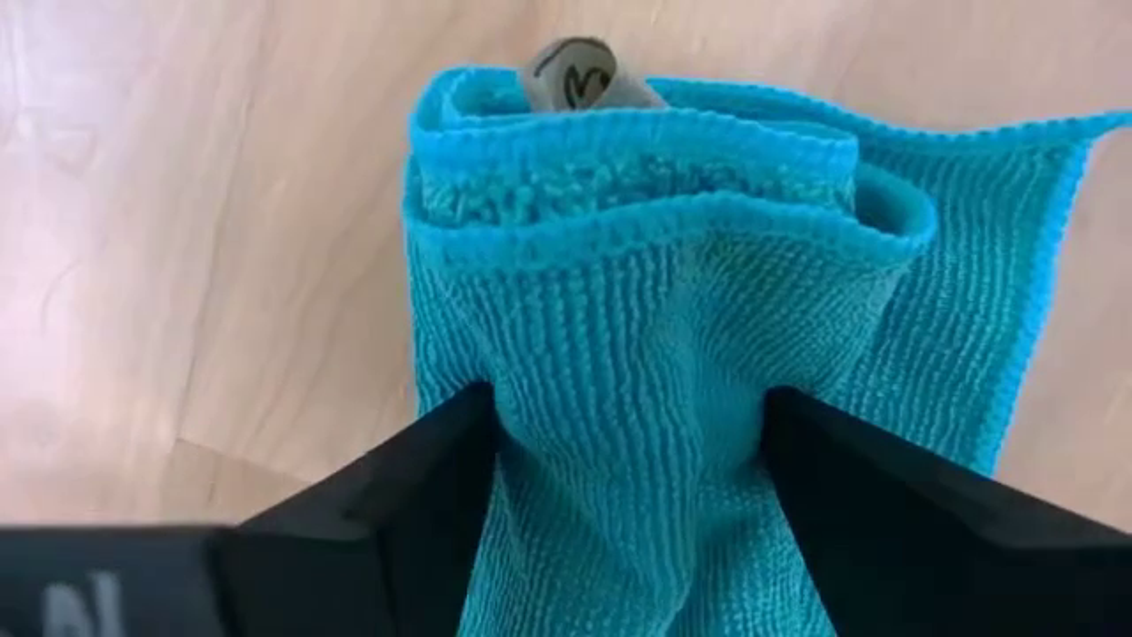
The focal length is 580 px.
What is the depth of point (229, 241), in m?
0.10
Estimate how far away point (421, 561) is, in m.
0.07
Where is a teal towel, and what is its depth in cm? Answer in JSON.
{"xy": [685, 255], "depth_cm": 8.1}
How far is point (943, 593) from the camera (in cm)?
6.0
